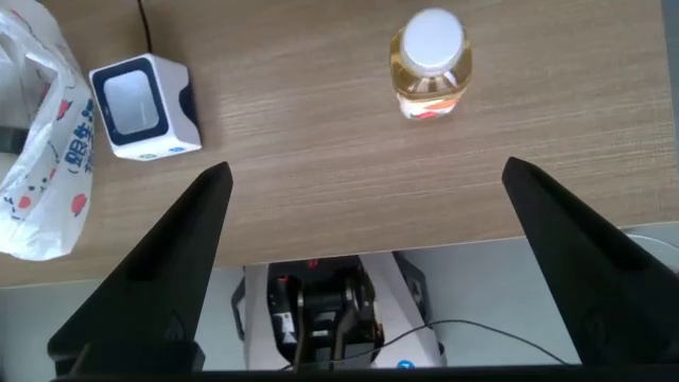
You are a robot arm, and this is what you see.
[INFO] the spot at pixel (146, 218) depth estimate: 46.7 cm
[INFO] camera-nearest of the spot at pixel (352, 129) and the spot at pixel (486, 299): the spot at pixel (352, 129)
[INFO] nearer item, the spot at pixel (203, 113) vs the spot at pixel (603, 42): the spot at pixel (603, 42)
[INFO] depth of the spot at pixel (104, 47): 47.3 cm
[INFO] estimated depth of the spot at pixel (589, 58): 35.5 cm
